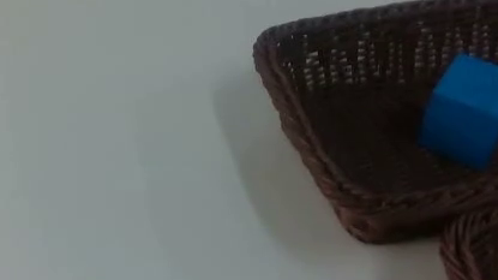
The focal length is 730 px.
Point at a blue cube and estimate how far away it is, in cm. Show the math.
Position in the image: (475, 95)
Edges: (447, 156), (491, 64)
Span in pixels = √((491 - 447)² + (156 - 64)²) = 102 px
Physical span ≈ 6.8 cm
Depth = focal length · physical span / span in pixels = 730 · 6.8 / 102 = 48.7 cm
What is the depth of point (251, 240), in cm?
50.0
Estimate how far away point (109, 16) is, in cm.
68.1
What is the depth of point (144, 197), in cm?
52.8
